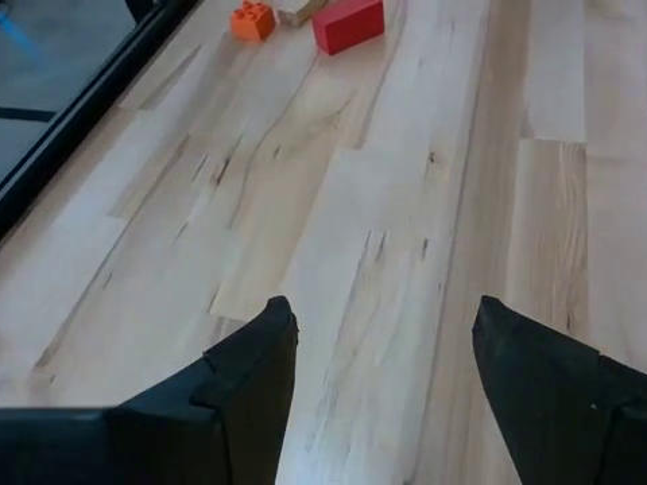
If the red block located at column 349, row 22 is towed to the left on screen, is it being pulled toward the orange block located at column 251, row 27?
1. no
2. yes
2
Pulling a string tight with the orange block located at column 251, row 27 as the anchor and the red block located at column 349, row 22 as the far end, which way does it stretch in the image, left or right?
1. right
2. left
1
